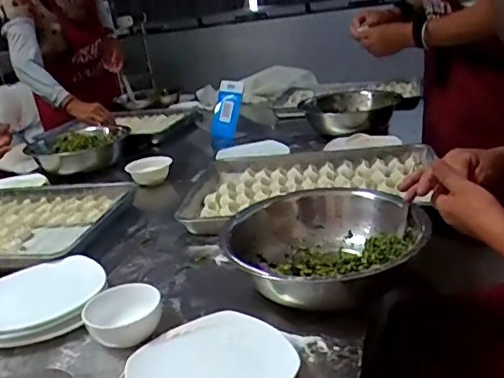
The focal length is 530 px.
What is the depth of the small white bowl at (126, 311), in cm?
69.2
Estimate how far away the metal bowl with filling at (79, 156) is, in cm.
149.6
